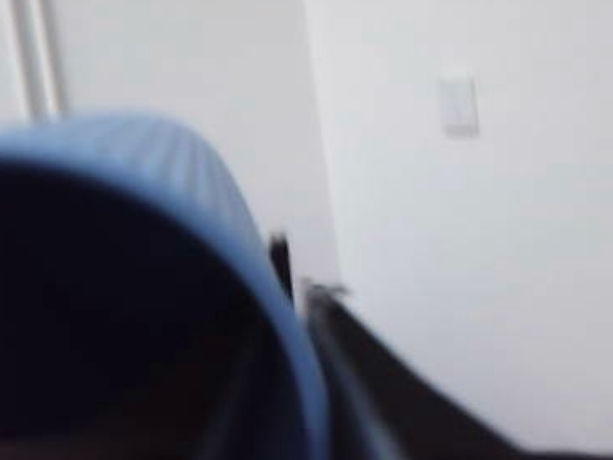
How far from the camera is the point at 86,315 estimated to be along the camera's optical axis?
0.200 meters

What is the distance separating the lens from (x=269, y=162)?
147.1 centimetres

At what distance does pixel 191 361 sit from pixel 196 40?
4.373 feet

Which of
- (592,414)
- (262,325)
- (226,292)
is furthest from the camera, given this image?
(592,414)

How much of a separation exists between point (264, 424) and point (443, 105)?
1.120 m

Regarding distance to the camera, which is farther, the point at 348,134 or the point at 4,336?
the point at 348,134

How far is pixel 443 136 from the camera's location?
1.208 meters

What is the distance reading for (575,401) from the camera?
1101 millimetres

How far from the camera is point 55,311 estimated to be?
19.2 centimetres

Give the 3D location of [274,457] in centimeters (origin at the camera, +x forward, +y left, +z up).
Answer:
(11.6, 0.5, -3.4)

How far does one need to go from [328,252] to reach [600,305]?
2.071 feet

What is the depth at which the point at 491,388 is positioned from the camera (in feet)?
4.123

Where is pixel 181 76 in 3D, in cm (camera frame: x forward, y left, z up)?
(136.8, 23.3, 28.6)

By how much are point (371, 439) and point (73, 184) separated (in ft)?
0.376

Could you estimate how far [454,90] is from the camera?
1.158 m

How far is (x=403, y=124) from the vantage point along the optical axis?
1.286m

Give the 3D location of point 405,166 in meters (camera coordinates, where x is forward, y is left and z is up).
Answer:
(1.308, -0.173, 0.112)

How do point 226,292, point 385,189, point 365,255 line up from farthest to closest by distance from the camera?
point 365,255, point 385,189, point 226,292

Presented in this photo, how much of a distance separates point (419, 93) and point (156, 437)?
119.3cm

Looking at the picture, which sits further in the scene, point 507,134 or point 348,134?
point 348,134

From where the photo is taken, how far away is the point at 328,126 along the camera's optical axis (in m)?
1.487

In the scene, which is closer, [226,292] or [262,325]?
[262,325]

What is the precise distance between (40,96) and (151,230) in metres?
1.175
